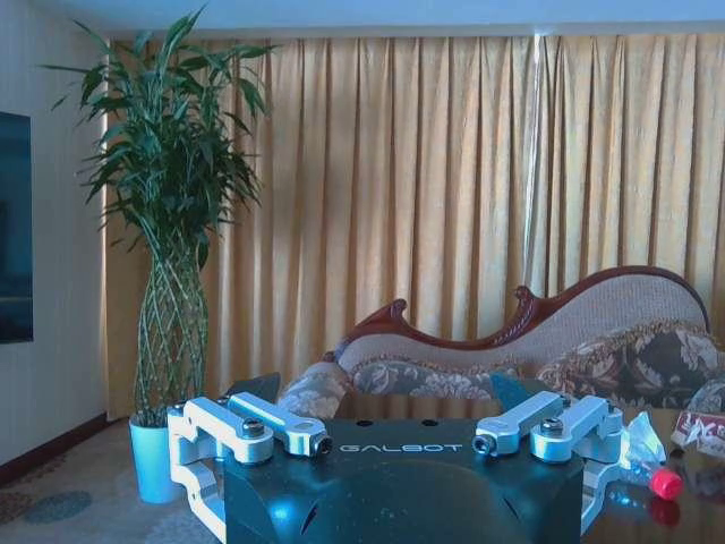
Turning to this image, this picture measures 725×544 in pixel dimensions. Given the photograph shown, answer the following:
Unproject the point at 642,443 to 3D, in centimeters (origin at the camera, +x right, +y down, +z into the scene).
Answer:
(39.4, 23.4, 62.6)

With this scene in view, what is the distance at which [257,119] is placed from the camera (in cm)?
260.9

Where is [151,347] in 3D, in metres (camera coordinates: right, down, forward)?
(-0.953, 0.310, 1.986)

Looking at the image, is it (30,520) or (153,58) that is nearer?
(30,520)

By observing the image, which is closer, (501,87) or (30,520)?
(30,520)

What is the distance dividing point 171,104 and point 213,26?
0.679 metres

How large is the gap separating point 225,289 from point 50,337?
91.7 centimetres

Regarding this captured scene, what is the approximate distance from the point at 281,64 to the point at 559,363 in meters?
2.183

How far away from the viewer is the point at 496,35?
2.460 m

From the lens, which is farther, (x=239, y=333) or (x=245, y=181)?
(x=239, y=333)

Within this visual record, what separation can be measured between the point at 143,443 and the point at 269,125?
1.795 metres

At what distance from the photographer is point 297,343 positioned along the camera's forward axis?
8.760 feet

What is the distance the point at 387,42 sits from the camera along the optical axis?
253.4 centimetres

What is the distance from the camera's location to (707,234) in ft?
8.048

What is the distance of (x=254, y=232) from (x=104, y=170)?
944 mm

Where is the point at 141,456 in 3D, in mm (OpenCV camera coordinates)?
(-952, 759, 1887)

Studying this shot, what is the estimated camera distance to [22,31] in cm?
210.2

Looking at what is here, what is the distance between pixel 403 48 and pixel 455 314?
5.085 ft

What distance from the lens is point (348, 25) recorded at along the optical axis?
235.7cm

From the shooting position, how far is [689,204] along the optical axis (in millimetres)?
2472

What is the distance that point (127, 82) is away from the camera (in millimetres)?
1829
